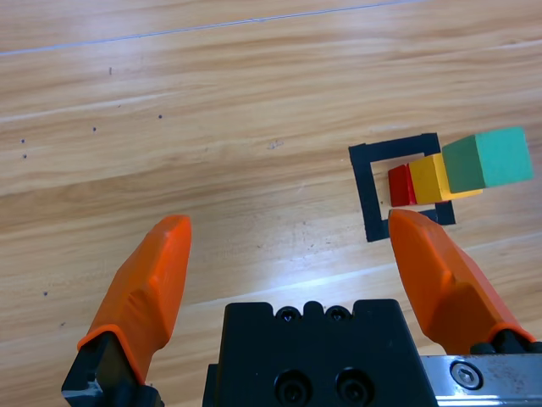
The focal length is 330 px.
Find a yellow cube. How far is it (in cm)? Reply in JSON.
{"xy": [428, 170], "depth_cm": 28.9}
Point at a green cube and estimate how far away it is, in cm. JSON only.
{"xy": [492, 158], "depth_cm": 23.9}
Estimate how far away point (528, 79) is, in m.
0.379
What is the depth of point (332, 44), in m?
0.363
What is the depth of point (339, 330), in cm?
7.3
